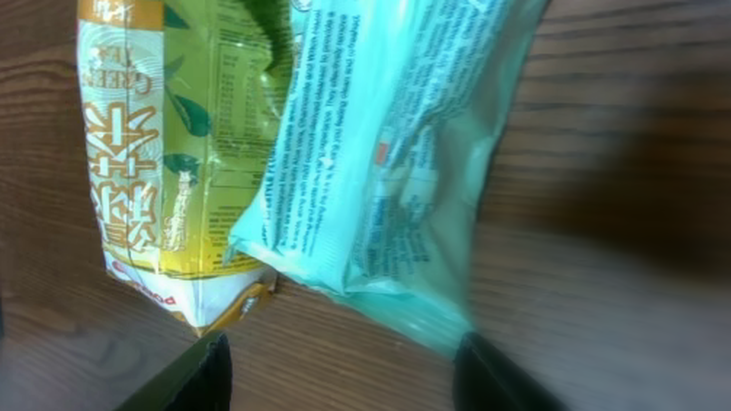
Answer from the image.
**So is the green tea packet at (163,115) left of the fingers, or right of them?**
Confirmed: left.

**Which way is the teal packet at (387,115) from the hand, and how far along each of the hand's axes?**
About 0.4 in right, 1.6 in up and 1.2 in forward.

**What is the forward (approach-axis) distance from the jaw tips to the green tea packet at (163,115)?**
Estimated 2.5 in.

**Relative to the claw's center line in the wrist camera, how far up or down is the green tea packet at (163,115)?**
Looks like 1.2 in up.

